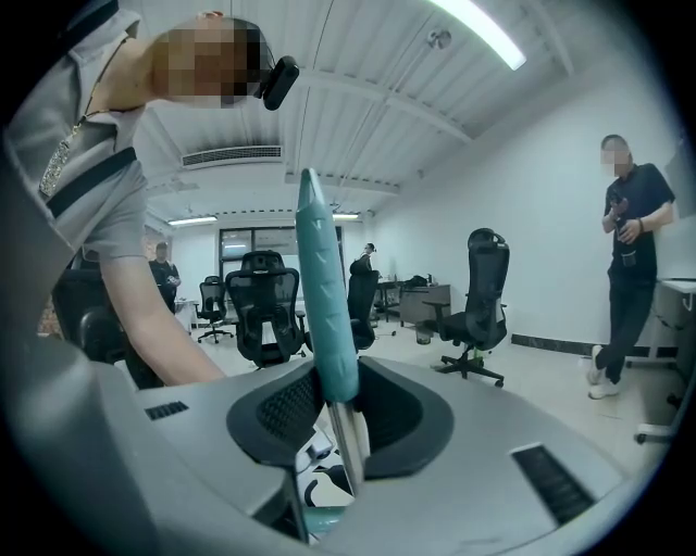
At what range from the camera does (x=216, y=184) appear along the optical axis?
1.99 m

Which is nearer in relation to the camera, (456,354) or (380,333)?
(456,354)

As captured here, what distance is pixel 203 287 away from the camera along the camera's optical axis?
7.463 feet

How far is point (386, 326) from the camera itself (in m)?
2.98

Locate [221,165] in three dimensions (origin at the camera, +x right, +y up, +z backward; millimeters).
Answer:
(-1600, 1437, -1599)

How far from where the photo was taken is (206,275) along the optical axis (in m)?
3.30

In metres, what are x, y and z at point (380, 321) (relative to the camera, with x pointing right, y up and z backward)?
(0.756, -0.982, -3.338)

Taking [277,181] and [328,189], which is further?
[328,189]

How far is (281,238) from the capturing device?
4.21 metres

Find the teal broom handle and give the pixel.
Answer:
(324, 293)

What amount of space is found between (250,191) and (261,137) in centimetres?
133.5

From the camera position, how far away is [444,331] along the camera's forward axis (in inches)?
40.22

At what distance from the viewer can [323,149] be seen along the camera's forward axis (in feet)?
6.72

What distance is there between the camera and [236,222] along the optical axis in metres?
3.70

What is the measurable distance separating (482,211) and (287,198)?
3518 millimetres

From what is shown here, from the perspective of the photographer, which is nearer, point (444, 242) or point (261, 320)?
point (261, 320)

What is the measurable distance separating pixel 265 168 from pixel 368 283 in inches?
81.17

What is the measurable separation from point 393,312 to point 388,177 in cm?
273.2
